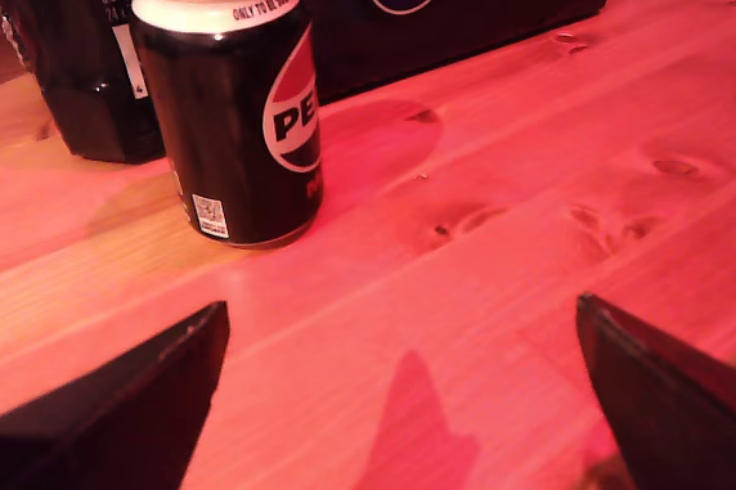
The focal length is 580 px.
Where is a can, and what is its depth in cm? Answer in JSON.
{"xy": [221, 27], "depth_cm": 19.1}
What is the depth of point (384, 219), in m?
0.27
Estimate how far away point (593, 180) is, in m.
0.30
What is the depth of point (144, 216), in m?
0.28
